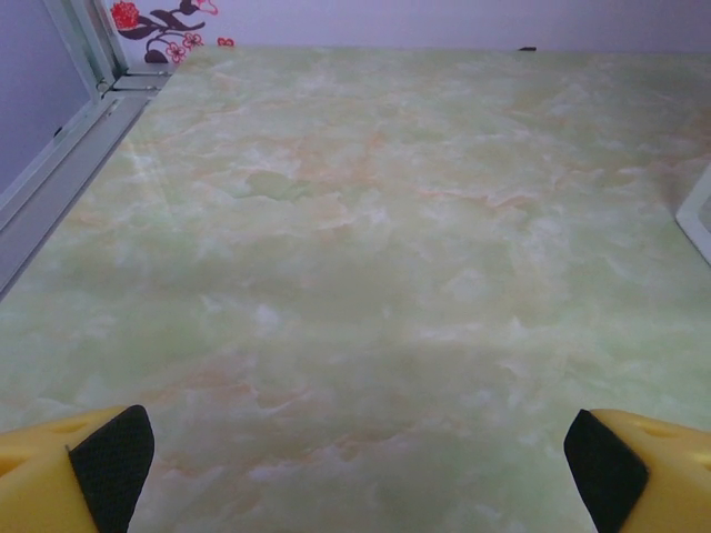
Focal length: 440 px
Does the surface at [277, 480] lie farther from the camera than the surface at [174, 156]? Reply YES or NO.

NO.

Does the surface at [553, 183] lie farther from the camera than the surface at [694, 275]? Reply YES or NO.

YES.

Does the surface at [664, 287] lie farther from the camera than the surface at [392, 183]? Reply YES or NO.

NO.

